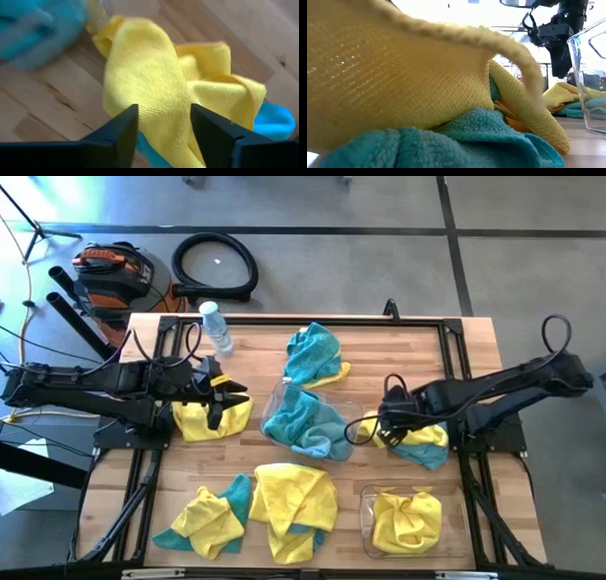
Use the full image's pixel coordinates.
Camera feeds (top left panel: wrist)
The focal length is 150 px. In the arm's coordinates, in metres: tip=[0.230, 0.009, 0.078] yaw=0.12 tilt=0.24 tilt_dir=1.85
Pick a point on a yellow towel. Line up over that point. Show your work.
Yellow towel: pixel (149, 75)
Where the gripper would land: (164, 102)
Error right in the image ≈ -0.014 m
Error up in the image ≈ 0.023 m
Image right, in the arm's axes = (cos(yaw), sin(yaw)) = (cos(0.12), sin(0.12)) = (0.993, 0.120)
Image up, in the arm's axes = (-sin(yaw), cos(yaw)) = (-0.120, 0.993)
Move = error right × image right + error up × image up = -0.014 × (0.993, 0.120) + 0.023 × (-0.120, 0.993) = (-0.017, 0.021) m
Target = tip + move = (0.230, 0.009) + (-0.017, 0.021) = (0.213, 0.030) m
Length of the move = √((-0.017)² + 0.021²) = 0.027 m
Lined up already (within 0.02 m)? 0.027 ≥ 0.02, so no
